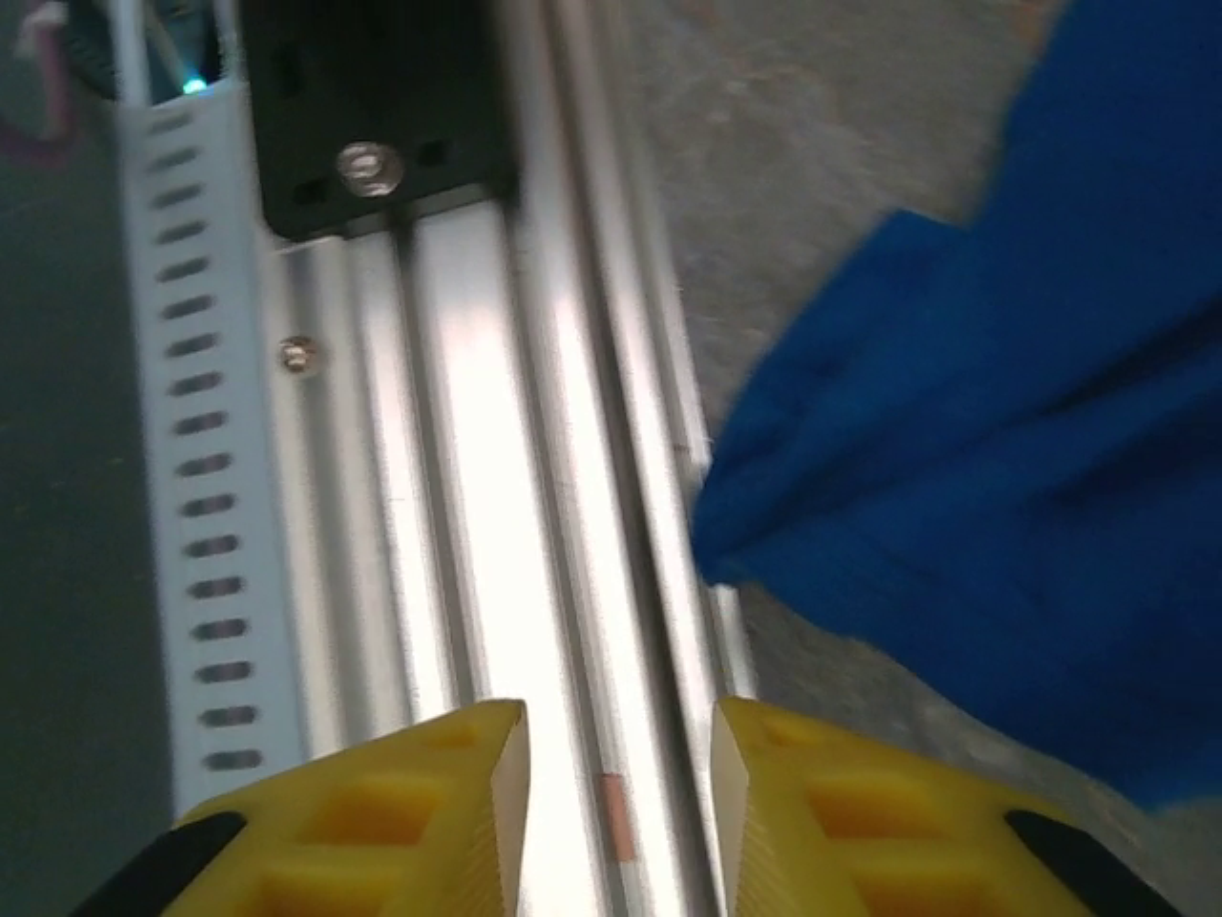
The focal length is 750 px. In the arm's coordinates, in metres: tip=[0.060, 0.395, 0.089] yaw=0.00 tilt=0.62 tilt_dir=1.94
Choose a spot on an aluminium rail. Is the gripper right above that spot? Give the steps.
Aluminium rail: at (478, 478)
Where the gripper would land: (702, 650)
Offset right in the image: about -0.053 m
Offset up in the image: about 0.039 m
Image right, in the arm's axes = (cos(yaw), sin(yaw)) = (cos(0.00), sin(0.00)) = (1.000, 0.000)
Image up, in the arm's axes = (-sin(yaw), cos(yaw)) = (0.000, 1.000)
Move = offset right * image right + offset up * image up = -0.053 * (1.000, 0.000) + 0.039 * (0.000, 1.000) = (-0.053, 0.039) m
Goal = tip + move = (0.060, 0.395) + (-0.053, 0.039) = (0.007, 0.434) m
Distance to move = sqrt((-0.053)^2 + 0.039^2) = 0.066 m
Lined up (within 0.02 m)? 0.066 >= 0.02, so no
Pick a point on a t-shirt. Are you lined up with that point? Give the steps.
T-shirt: at (974, 421)
Where the gripper would land: (702, 650)
Offset right in the image: about 0.056 m
Offset up in the image: about 0.048 m
Image right, in the arm's axes = (cos(yaw), sin(yaw)) = (cos(0.00), sin(0.00)) = (1.000, 0.000)
Image up, in the arm's axes = (-sin(yaw), cos(yaw)) = (0.000, 1.000)
Move = offset right * image right + offset up * image up = 0.056 * (1.000, 0.000) + 0.048 * (0.000, 1.000) = (0.056, 0.048) m
Goal = tip + move = (0.060, 0.395) + (0.056, 0.048) = (0.116, 0.443) m
Distance to move = sqrt(0.056^2 + 0.048^2) = 0.074 m
Lined up (within 0.02 m)? 0.074 >= 0.02, so no
